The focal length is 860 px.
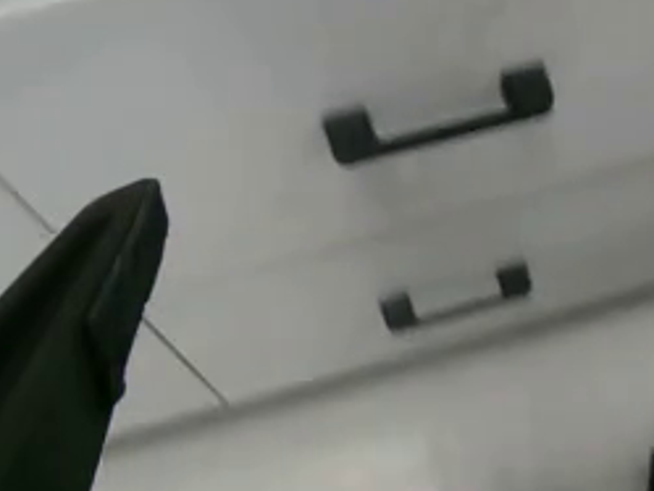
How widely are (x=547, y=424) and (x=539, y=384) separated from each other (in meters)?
0.034

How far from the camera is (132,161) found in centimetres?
36.2

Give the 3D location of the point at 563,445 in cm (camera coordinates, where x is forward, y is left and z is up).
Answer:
(70.1, -20.0, -17.1)

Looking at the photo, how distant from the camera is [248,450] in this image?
733mm

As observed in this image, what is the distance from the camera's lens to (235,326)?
1.764 feet

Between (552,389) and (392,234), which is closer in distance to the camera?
(392,234)

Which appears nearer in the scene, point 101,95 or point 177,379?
point 101,95

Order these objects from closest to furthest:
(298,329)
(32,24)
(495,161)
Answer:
(32,24) → (495,161) → (298,329)

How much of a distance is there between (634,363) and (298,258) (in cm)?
38.0

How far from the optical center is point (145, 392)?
618 mm

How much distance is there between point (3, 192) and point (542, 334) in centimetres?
49.6

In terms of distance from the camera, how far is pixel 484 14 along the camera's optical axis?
1.081 ft

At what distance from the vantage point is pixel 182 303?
1.610 ft

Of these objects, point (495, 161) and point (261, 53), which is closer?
point (261, 53)

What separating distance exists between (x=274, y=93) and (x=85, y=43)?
0.076 metres

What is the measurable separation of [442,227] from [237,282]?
119 mm

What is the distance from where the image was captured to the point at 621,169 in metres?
0.473

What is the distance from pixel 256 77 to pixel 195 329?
9.18 inches

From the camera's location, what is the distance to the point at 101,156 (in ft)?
1.162

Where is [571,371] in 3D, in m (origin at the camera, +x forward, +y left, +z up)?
(0.716, -0.211, -0.110)

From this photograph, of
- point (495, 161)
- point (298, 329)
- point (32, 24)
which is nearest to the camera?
point (32, 24)

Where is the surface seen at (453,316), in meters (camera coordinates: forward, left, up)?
(0.602, -0.090, -0.051)

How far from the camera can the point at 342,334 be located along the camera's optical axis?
590 millimetres
